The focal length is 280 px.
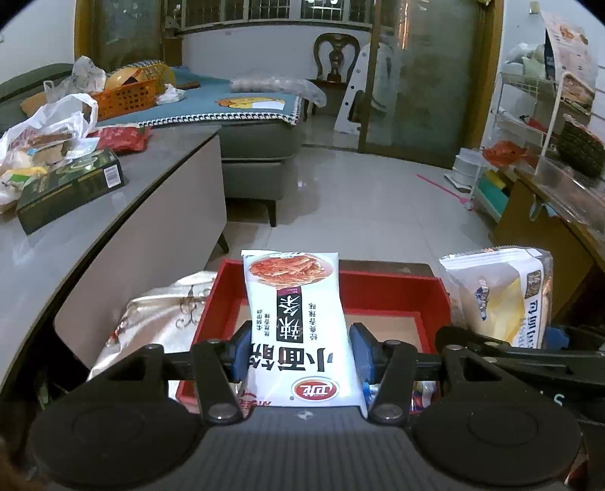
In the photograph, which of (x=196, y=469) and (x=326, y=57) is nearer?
(x=196, y=469)

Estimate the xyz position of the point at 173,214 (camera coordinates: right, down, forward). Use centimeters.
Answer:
(-23.7, -8.6, 46.6)

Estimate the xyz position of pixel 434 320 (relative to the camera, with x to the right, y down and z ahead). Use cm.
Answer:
(16.8, 7.5, 33.4)

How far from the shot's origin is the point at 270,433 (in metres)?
0.052

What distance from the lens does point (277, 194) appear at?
0.882m

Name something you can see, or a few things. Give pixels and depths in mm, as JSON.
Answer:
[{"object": "red tray", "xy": [389, 292], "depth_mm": 356}, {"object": "grey counter", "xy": [75, 242], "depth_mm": 256}, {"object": "sofa", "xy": [256, 144], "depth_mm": 747}, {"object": "dark box", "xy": [72, 188], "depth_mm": 291}, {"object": "white spicy-strip snack packet", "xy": [298, 321], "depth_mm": 143}]

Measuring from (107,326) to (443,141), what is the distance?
198.6cm

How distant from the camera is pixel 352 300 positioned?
36.6cm

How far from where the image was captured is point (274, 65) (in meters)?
2.374

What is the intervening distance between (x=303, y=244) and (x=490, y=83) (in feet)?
4.931

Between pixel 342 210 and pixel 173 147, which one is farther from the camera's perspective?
pixel 342 210

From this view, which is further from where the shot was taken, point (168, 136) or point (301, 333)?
point (168, 136)

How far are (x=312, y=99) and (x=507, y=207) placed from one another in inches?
36.56

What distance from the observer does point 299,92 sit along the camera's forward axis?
3.328 feet

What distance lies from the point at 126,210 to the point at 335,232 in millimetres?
763

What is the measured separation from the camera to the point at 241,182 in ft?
2.730

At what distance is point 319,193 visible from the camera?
1.215m

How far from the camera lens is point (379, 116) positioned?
63.68 inches
